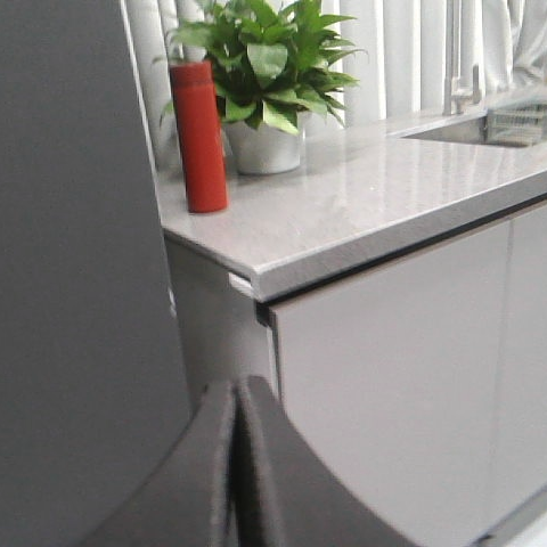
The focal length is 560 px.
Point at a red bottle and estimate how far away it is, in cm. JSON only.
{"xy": [196, 137], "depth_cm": 91.4}
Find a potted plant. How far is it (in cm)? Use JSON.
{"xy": [268, 67], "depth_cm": 100.3}
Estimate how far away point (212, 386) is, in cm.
11.0
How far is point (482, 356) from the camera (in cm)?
103.5
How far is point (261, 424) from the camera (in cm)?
9.2
